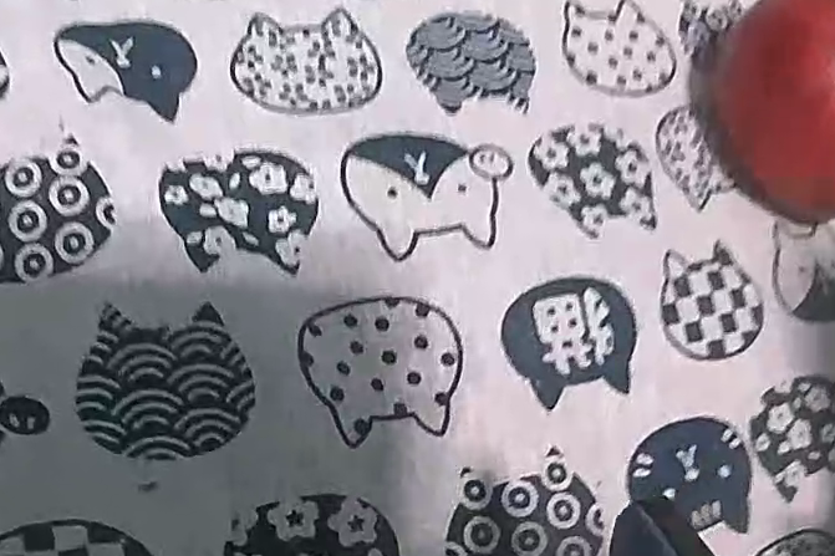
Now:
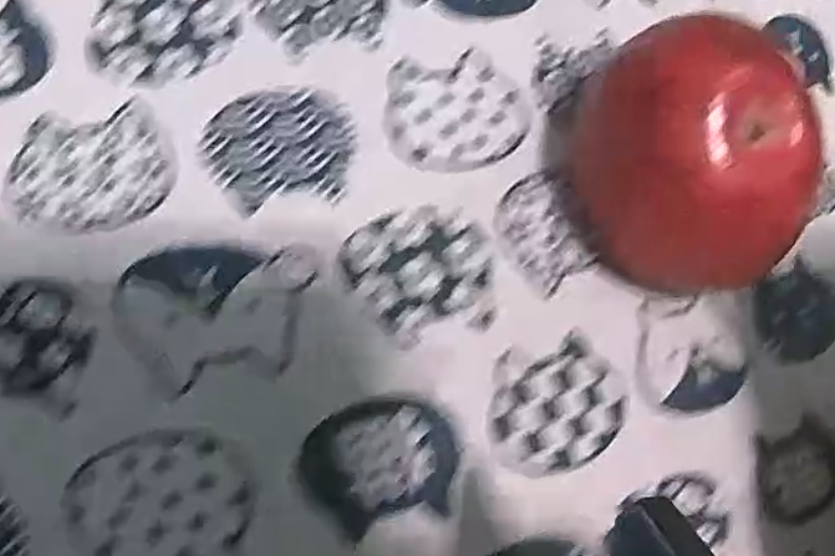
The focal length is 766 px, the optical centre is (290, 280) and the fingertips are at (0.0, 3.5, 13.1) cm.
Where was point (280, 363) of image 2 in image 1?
[485, 241]
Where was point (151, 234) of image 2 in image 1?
[366, 121]
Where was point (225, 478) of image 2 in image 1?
[439, 338]
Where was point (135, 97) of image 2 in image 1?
[344, 5]
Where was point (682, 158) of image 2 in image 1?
[814, 88]
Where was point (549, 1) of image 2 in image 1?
out of view
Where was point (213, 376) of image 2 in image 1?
[428, 247]
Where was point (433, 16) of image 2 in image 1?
out of view
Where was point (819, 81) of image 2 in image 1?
out of view
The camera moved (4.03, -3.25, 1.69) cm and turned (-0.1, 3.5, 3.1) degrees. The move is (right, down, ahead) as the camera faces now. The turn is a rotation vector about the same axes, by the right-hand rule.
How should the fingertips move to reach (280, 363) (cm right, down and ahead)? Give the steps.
In image 1: (485, 241)
Lens distortion: small
With the camera's turn undone = (485, 241) rotated by (0.1, -3.5, -3.1) degrees = (434, 231)
Disparity in x = 434 - 280 = 154 px
Pixels from centre = 434 - 290 = 144 px
Depth = (focal length * move right - pixels from centre * move ahead) / disparity = (766 * 4.03 - 144 * 1.69) / 154 = (3086.98 - 243.36) / 154 = 2843.62 / 154 = 18.5 cm
Right of the camera = (x - centre x) * depth / focal length = (280 - 290) * 18.5 / 766 = -0.2 cm
Down from the camera = (y - centre y) * depth / focal length = (363 - 280) * 18.5 / 766 = 2.0 cm
From the fingertips = (right, down, depth) - fingertips = (-0.2, 2.0, 18.5) - (0.0, 3.5, 13.1) = (-0.2, -1.5, 5.4) cm
Between the fingers? no
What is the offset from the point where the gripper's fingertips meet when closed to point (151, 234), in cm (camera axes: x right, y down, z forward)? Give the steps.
In image 1: (366, 121)
Lens distortion: small
With the camera's turn undone = (366, 121) rotated by (0.1, -3.5, -3.1) degrees = (310, 118)
Disparity in x = 310 - 151 = 159 px
Pixels from centre = 310 - 290 = 20 px
Depth = (focal length * move right - pixels from centre * move ahead) / disparity = (766 * 4.03 - 20 * 1.69) / 159 = (3086.98 - 33.8) / 159 = 3053.18 / 159 = 19.2 cm
Right of the camera = (x - centre x) * depth / focal length = (151 - 290) * 19.2 / 766 = -3.5 cm
Down from the camera = (y - centre y) * depth / focal length = (234 - 280) * 19.2 / 766 = -1.2 cm
From the fingertips = (right, down, depth) - fingertips = (-3.5, -1.2, 19.2) - (0.0, 3.5, 13.1) = (-3.5, -4.7, 6.1) cm
Between the fingers? no
